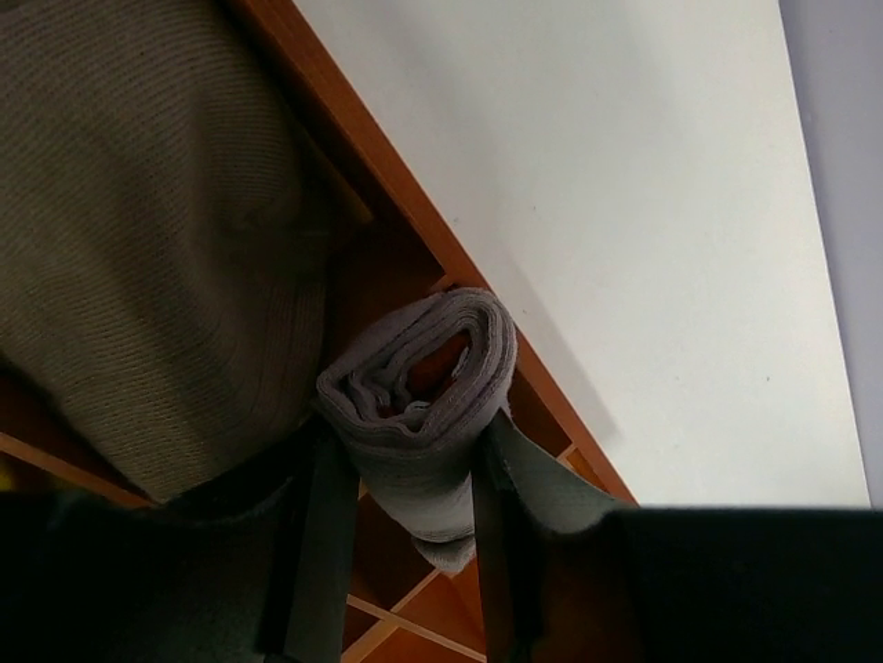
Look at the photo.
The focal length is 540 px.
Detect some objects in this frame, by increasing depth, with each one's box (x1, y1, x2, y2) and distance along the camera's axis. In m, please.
- brown ribbed cloth: [0, 0, 327, 501]; 0.083 m
- wooden drawer: [0, 0, 632, 663]; 0.174 m

